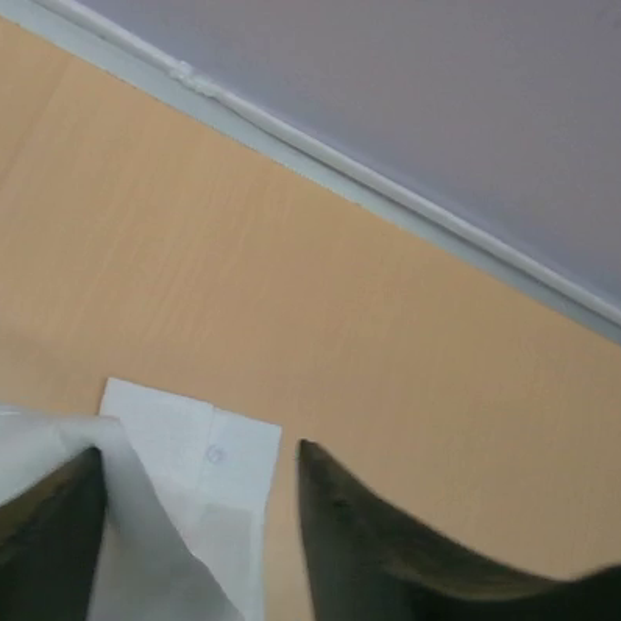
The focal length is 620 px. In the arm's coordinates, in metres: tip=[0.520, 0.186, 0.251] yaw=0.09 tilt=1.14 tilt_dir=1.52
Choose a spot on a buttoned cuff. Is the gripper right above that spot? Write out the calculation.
Buttoned cuff: at (208, 453)
Going straight down, the gripper lands at: (106, 503)
Gap right in the picture ≈ 0.059 m
Gap up in the picture ≈ 0.029 m
Picture right, in the arm's axes = (cos(yaw), sin(yaw)) = (cos(0.09), sin(0.09)) = (0.996, 0.090)
Picture up, in the arm's axes = (-sin(yaw), cos(yaw)) = (-0.090, 0.996)
Move = gap right × picture right + gap up × picture up = 0.059 × (0.996, 0.090) + 0.029 × (-0.090, 0.996) = (0.056, 0.034) m
New position = tip + move = (0.520, 0.186) + (0.056, 0.034) = (0.576, 0.220) m
Length of the move = √(0.056² + 0.034²) = 0.066 m
Lined up (within 0.02 m)? 0.066 ≥ 0.02, so no
